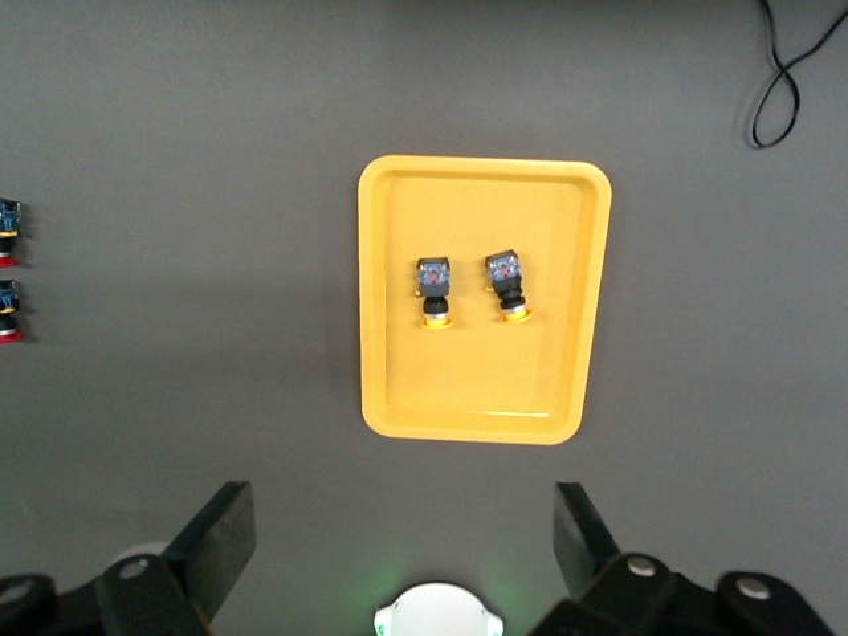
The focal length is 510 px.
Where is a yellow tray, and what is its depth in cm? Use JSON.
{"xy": [486, 378], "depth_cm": 63.9}
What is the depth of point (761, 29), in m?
0.506
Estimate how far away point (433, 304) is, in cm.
57.8
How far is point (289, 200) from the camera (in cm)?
58.3
